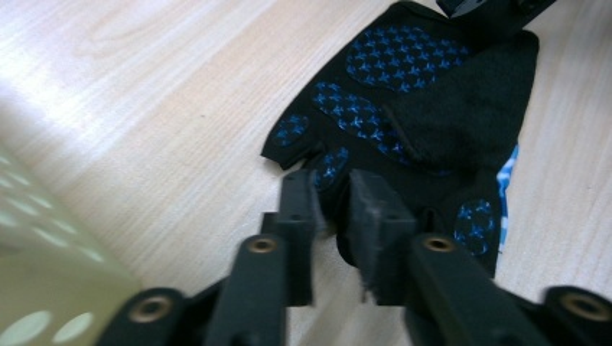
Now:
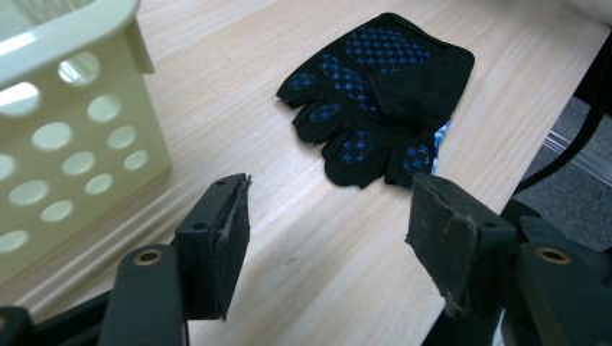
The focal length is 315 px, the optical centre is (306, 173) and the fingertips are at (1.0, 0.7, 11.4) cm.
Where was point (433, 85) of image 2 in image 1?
[483, 99]
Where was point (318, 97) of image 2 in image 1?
[316, 147]
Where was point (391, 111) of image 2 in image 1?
[425, 154]
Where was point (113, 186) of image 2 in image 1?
out of view
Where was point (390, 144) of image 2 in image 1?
[430, 206]
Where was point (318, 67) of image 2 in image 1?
[312, 102]
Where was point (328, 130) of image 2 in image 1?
[340, 197]
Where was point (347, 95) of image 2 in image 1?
[356, 136]
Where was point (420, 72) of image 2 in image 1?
[459, 83]
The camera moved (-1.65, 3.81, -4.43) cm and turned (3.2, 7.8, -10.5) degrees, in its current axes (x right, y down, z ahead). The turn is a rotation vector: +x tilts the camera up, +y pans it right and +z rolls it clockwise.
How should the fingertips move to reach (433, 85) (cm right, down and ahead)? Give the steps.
Same point in image 1: (483, 99)
Lens distortion: small
With the camera's turn undone = (483, 99) rotated by (-3.2, -7.8, 10.5) degrees = (437, 149)
Shift in y = 149 − 85 = 64 px
Pixels from centre = 149 − 173 = -24 px
Depth = (focal length × move down − pixels from centre × move ahead) / shift = (315 × 3.81 − (-24) × (-4.43)) / 64 = (1200.15 − 106.32) / 64 = 1093.83 / 64 = 17.1 cm
Right of the camera = (x − centre x) × depth / focal length = (433 − 306) × 17.1 / 315 = 6.9 cm
Down from the camera = (y − centre y) × depth / focal length = (85 − 173) × 17.1 / 315 = -4.8 cm
From the fingertips = (right, down, depth) − fingertips = (6.9, -4.8, 17.1) − (1.0, 0.7, 11.4) = (5.9, -5.5, 5.7) cm
Between the fingers? no
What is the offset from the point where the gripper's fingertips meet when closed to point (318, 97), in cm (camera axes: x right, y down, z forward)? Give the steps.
Same point in image 1: (316, 147)
Lens distortion: small
With the camera's turn undone = (316, 147) rotated by (-3.2, -7.8, 10.5) degrees = (276, 163)
Shift in y = 163 − 97 = 66 px
Pixels from centre = 163 − 173 = -10 px
Depth = (focal length × move down − pixels from centre × move ahead) / shift = (315 × 3.81 − (-10) × (-4.43)) / 66 = (1200.15 − 44.3) / 66 = 1155.85 / 66 = 17.5 cm
Right of the camera = (x − centre x) × depth / focal length = (318 − 306) × 17.5 / 315 = 0.7 cm
Down from the camera = (y − centre y) × depth / focal length = (97 − 173) × 17.5 / 315 = -4.2 cm
From the fingertips = (right, down, depth) − fingertips = (0.7, -4.2, 17.5) − (1.0, 0.7, 11.4) = (-0.3, -4.9, 6.1) cm
Between the fingers? no
